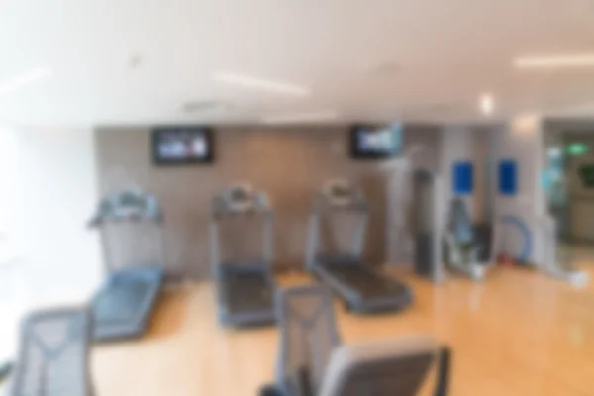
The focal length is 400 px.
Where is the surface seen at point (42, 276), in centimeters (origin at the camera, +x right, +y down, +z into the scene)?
(-375, 116, 590)

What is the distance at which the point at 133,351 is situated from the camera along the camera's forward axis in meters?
3.99

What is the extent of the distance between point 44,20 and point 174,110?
2.94 metres

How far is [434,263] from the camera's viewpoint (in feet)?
20.2

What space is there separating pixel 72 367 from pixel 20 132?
189 inches

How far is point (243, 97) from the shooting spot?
4.01m

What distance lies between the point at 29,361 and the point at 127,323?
6.79 feet

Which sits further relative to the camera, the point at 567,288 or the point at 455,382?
the point at 567,288

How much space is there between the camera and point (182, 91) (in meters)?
3.68

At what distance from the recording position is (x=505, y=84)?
3.63 metres

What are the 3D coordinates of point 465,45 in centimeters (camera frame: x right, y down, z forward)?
(100, -91, 239)

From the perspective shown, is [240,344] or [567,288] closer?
[240,344]

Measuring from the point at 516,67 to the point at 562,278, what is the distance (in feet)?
14.8

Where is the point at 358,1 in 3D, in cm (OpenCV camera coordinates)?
(27, -85, 173)

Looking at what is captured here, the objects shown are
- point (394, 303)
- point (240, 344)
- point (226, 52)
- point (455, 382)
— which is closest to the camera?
point (226, 52)

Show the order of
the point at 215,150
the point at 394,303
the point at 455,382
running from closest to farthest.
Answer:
1. the point at 455,382
2. the point at 394,303
3. the point at 215,150

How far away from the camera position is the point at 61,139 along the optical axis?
5816 mm

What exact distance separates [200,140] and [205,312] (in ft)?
8.60

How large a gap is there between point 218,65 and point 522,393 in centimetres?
332

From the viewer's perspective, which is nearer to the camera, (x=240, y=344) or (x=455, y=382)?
(x=455, y=382)

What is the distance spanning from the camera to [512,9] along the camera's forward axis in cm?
183

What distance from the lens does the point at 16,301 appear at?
217 inches

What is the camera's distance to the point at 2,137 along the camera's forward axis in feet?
19.0
